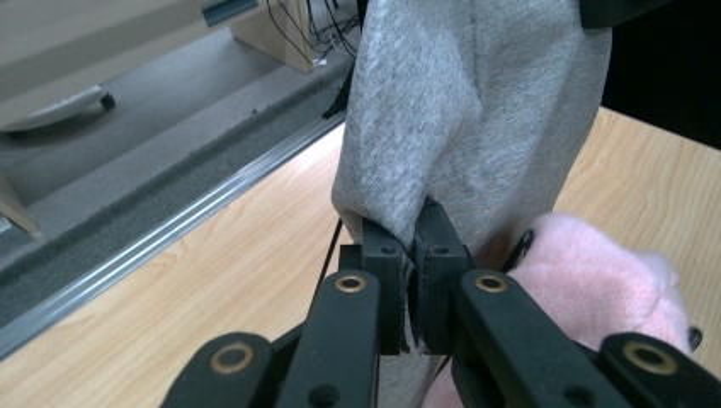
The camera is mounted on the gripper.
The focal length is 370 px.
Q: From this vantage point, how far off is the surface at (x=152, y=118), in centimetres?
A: 147.5 centimetres
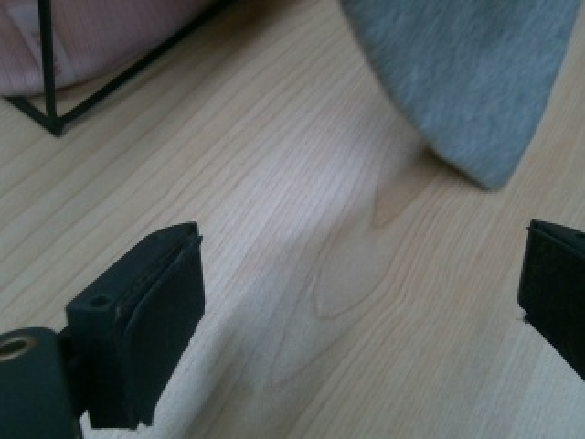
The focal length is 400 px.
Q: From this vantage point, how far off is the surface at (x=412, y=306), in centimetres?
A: 14.6 centimetres
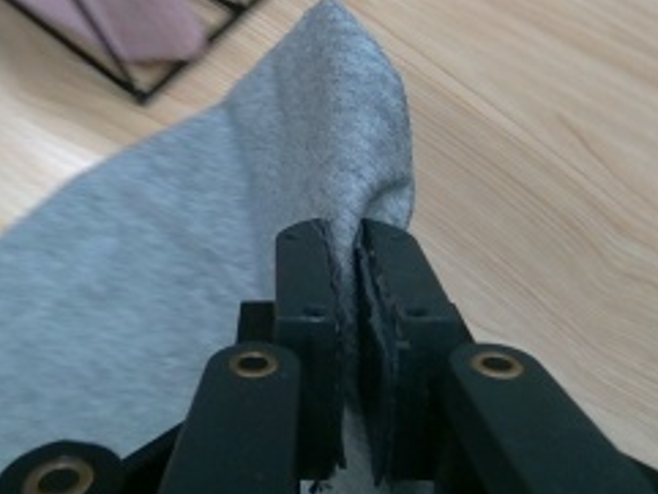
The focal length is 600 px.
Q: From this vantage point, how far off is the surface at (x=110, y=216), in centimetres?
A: 22.1 centimetres
